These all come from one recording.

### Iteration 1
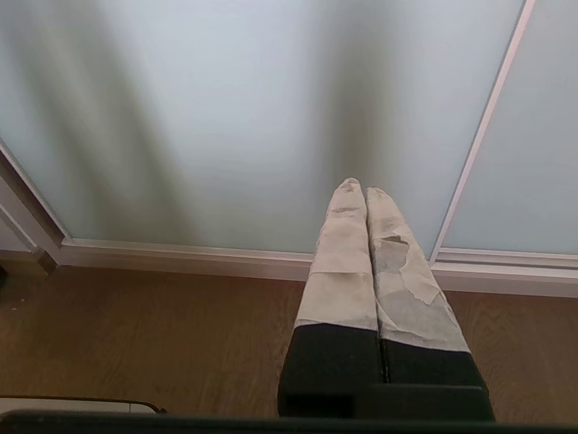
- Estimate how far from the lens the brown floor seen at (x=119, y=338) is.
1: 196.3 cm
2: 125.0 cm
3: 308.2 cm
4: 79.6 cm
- 4
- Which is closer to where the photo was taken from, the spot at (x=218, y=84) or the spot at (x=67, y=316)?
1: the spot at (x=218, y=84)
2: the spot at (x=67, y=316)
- 1

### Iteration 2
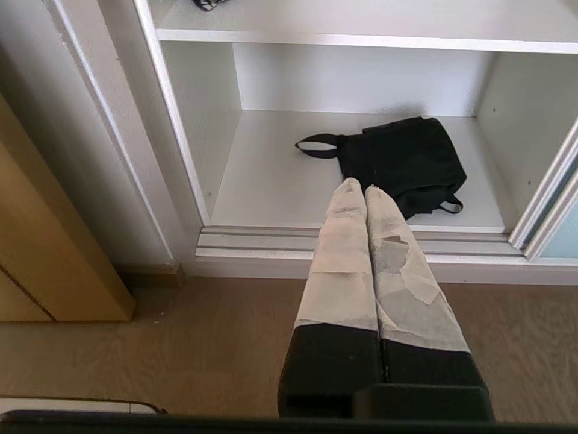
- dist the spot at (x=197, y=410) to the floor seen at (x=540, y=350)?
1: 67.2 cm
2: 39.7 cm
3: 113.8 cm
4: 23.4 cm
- 1
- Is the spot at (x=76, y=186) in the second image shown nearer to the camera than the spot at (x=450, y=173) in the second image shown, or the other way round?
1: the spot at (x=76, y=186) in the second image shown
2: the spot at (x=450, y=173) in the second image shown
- 1

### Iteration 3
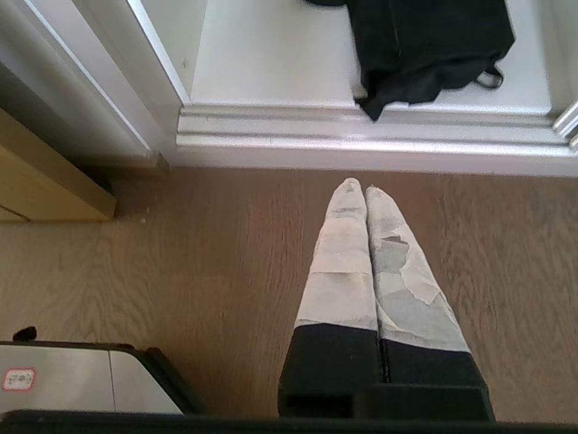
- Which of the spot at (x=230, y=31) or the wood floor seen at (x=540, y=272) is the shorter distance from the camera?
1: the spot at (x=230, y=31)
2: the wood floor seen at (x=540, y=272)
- 2
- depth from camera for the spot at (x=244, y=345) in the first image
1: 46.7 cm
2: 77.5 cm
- 2
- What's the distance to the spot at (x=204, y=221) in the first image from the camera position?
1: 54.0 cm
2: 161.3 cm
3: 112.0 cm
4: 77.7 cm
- 4

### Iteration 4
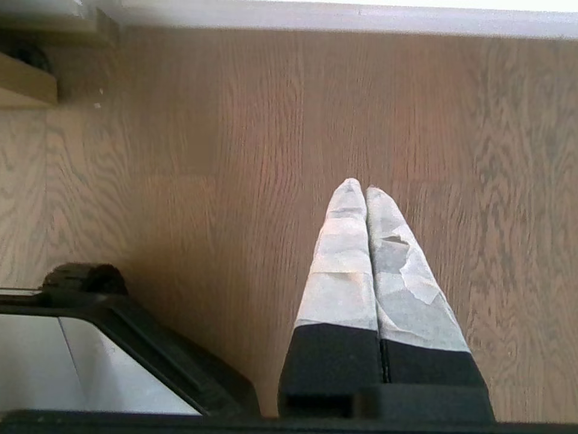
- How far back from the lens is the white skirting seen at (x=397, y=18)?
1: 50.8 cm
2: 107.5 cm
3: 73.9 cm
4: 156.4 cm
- 1
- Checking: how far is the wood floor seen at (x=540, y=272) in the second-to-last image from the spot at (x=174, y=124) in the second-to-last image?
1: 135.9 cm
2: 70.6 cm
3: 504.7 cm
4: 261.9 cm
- 2
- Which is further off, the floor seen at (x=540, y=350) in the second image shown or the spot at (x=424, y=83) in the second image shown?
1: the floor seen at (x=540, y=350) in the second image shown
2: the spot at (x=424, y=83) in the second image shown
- 2
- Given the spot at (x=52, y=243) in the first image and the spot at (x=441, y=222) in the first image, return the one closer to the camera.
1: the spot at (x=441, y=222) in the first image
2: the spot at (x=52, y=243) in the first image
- 1
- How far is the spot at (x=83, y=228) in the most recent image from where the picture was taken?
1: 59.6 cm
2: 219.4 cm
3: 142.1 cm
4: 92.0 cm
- 1
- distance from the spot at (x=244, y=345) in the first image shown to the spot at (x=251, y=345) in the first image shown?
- 1.4 cm.
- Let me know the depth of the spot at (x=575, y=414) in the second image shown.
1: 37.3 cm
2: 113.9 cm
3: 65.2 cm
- 3
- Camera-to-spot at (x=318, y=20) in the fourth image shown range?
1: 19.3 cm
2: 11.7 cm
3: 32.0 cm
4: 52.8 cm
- 4
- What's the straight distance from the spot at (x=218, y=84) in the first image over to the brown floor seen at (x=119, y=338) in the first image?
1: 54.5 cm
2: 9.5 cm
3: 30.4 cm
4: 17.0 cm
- 1
